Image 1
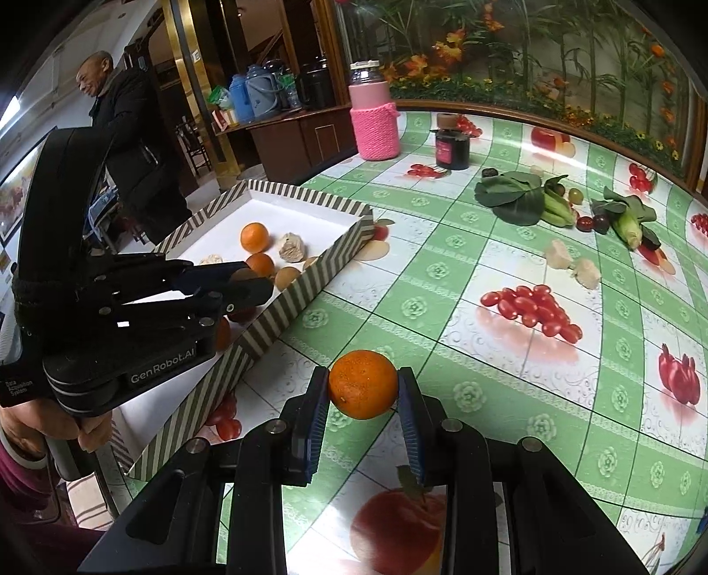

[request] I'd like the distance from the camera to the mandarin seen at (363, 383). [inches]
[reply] approx. 4.1 inches
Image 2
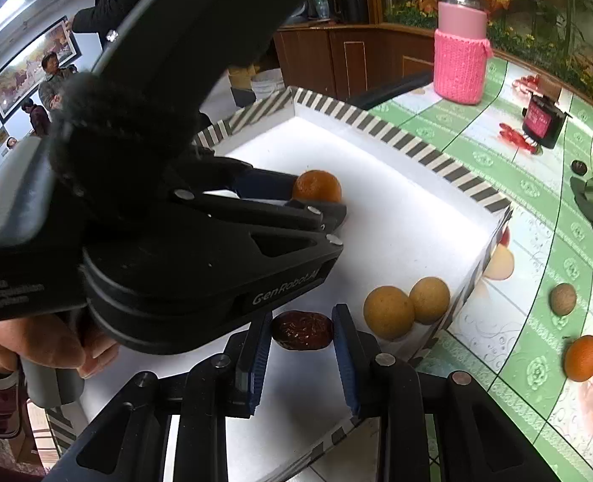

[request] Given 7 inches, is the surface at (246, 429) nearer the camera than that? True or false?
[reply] true
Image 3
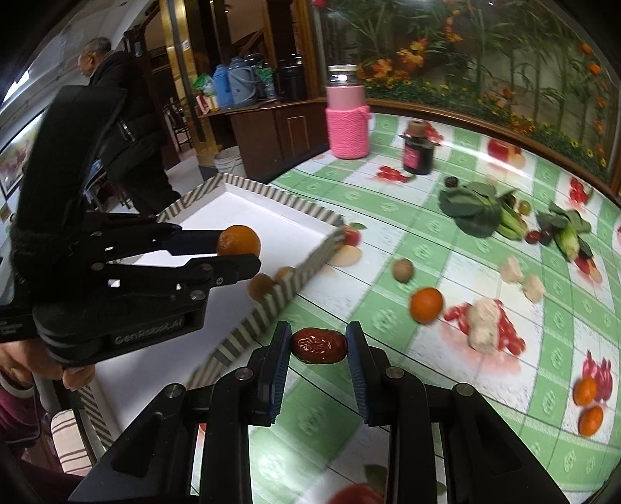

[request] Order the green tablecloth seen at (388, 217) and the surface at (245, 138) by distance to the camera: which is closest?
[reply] the green tablecloth seen at (388, 217)
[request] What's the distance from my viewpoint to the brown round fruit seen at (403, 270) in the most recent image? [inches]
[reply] approx. 8.4 inches
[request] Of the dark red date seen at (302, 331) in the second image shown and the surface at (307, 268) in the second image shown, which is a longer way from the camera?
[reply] the dark red date seen at (302, 331) in the second image shown
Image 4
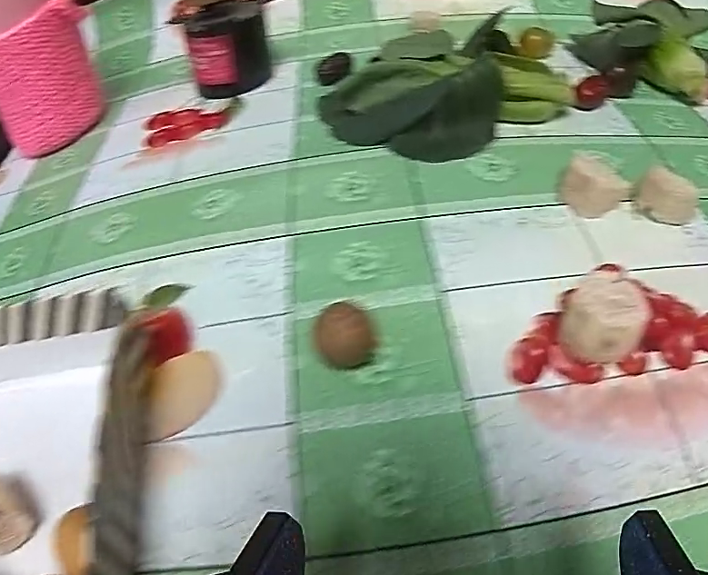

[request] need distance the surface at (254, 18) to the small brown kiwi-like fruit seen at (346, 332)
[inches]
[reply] approx. 10.0 inches
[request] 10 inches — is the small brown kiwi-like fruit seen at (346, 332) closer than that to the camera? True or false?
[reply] true
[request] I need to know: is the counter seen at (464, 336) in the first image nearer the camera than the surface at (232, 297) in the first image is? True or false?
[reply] false
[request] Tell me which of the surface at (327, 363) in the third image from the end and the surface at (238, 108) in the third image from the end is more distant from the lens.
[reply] the surface at (238, 108) in the third image from the end
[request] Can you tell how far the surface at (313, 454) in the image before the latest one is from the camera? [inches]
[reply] approx. 5.1 inches
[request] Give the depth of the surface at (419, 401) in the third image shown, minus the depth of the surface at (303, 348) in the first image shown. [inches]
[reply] -5.8 inches
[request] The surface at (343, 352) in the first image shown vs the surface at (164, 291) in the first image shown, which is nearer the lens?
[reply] the surface at (164, 291) in the first image shown
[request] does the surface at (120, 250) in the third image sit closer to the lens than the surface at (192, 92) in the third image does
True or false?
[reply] true
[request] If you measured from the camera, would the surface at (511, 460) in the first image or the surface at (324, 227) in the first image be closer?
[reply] the surface at (511, 460) in the first image
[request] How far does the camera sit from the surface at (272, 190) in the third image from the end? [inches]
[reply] approx. 6.4 inches
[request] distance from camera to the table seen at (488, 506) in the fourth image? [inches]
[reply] approx. 6.0 inches
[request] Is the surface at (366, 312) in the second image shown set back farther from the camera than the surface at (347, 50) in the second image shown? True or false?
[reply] false
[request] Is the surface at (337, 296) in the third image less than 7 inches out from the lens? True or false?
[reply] false
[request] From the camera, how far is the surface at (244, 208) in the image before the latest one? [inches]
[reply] approx. 12.6 inches
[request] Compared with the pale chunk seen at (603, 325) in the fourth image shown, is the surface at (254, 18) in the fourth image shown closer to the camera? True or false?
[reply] false
